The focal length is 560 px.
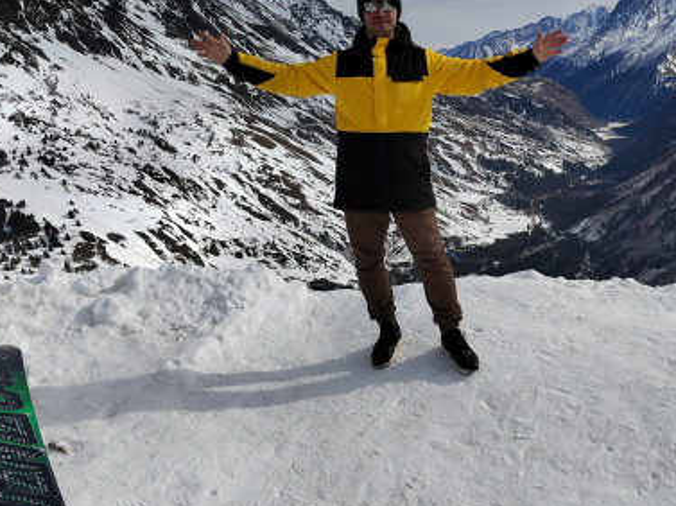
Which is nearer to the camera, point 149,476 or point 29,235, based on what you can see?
point 149,476

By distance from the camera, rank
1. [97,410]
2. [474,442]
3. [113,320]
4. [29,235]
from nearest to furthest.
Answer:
1. [474,442]
2. [97,410]
3. [113,320]
4. [29,235]

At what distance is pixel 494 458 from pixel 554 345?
1.98 m

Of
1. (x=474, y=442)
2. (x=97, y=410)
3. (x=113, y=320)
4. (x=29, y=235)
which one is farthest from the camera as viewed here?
(x=29, y=235)

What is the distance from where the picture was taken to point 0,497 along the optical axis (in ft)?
15.5

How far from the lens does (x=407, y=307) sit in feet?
25.7

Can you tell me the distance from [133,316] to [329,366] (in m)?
2.64

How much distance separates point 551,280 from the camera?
8.42 m

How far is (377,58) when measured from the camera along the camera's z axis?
5.58m

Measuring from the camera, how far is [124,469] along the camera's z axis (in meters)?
5.40

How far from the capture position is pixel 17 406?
19.2ft

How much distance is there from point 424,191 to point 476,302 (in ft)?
8.31

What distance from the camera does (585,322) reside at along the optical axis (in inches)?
269

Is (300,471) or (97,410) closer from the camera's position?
(300,471)

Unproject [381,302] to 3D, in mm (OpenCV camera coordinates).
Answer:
(525, 546, 6513)

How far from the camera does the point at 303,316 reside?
25.8ft

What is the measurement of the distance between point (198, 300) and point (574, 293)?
17.3 feet

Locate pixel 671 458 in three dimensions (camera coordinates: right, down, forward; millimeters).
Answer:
(2667, 1636, 4338)

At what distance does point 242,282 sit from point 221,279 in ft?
1.05

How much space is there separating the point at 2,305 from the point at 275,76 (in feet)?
14.7

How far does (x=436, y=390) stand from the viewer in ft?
18.9

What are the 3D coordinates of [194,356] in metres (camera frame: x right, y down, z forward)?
(-1.59, 1.15, 6.96)
